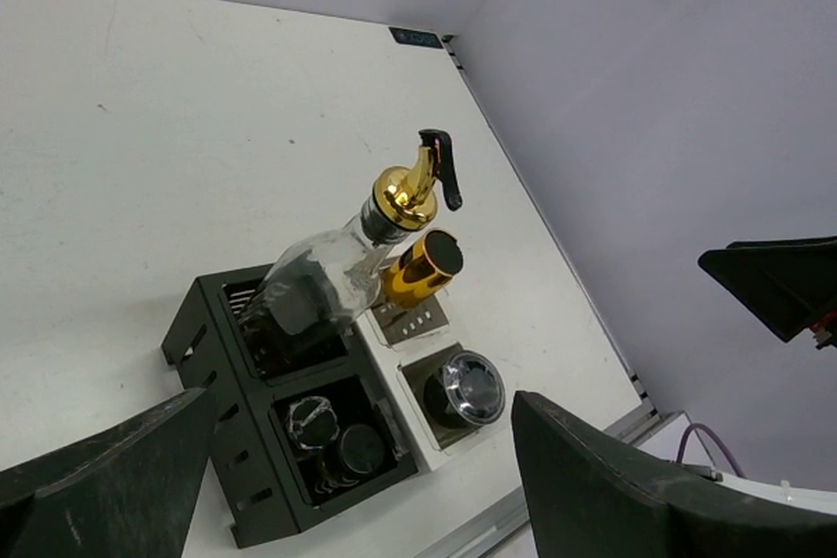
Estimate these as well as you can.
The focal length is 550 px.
Input: How far am I from the gold-capped bottle seen at column 324, row 282, measured at the fingertips (mm)? Just the number.
Output: 181
